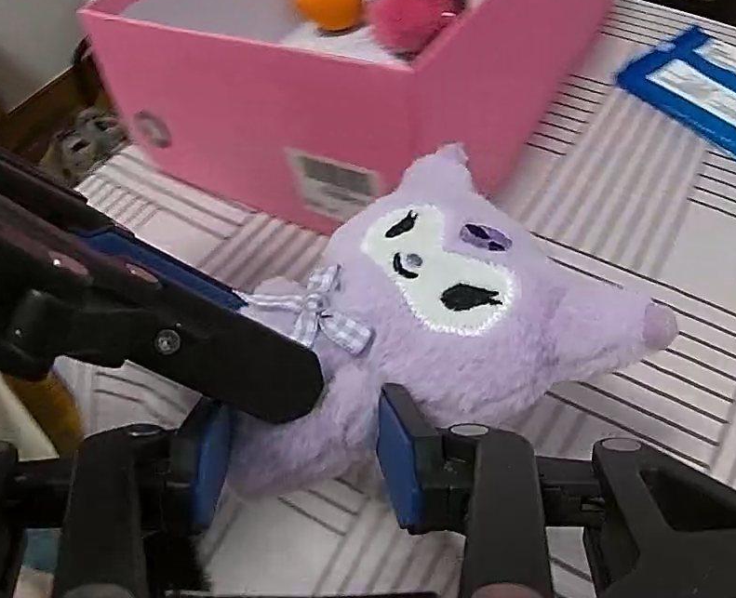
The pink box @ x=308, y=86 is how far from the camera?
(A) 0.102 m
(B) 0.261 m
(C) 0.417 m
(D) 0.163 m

B

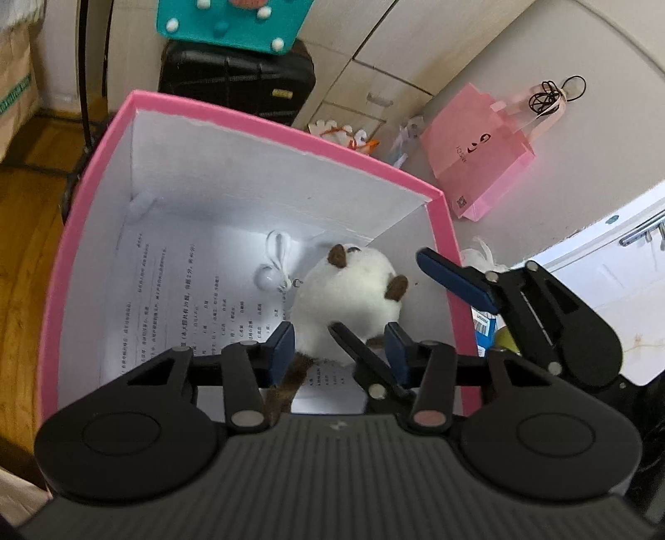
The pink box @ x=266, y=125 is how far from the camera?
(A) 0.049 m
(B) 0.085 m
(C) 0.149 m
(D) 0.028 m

C

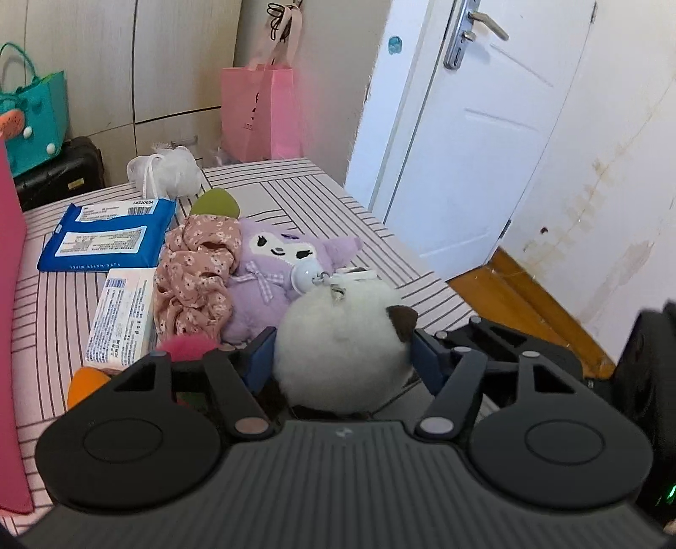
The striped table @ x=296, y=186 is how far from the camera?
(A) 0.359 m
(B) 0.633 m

A

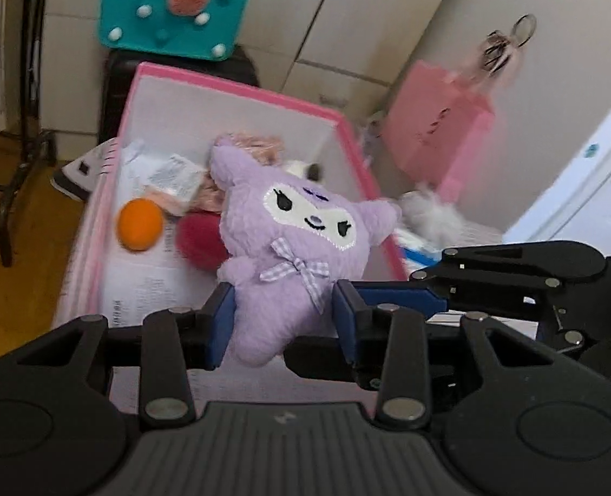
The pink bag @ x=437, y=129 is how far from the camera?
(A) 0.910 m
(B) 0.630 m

A

